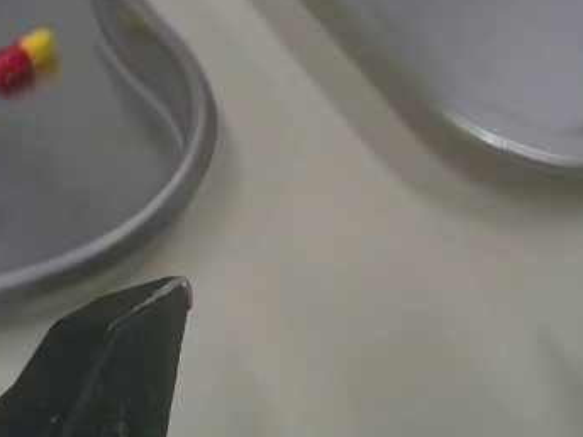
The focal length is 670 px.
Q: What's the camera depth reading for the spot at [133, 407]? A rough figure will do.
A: roughly 78 millimeters
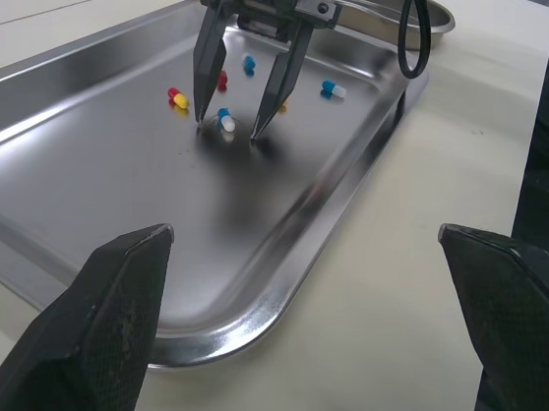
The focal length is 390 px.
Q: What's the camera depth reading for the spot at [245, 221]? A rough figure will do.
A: roughly 197 millimeters
